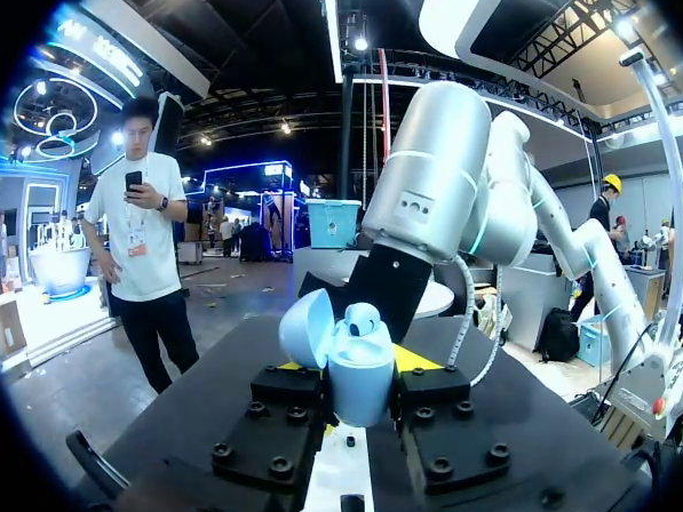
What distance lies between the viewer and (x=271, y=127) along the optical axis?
5282mm

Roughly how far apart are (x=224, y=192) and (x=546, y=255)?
711.8 cm

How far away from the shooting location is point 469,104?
17.8 cm

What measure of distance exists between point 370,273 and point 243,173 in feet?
22.586

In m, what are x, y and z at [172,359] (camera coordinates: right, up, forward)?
(-0.822, -0.489, 0.866)

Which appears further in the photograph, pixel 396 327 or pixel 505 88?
pixel 505 88

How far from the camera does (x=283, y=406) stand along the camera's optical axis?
0.230 feet

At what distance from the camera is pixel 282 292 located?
3578mm

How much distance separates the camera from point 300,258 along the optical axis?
1.514 metres

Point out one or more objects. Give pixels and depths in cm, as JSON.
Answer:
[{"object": "case", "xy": [358, 370], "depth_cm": 8.2}]

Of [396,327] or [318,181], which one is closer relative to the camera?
[396,327]

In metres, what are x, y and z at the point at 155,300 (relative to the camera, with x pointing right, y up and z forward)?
(-0.808, -0.186, 0.796)

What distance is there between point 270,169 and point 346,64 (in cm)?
386.7

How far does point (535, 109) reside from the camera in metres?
2.634

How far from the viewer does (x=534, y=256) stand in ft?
4.985

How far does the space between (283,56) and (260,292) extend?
3.942 m

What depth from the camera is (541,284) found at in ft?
4.724

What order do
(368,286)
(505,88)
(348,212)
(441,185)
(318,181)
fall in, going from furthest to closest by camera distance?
(318,181) → (505,88) → (348,212) → (368,286) → (441,185)
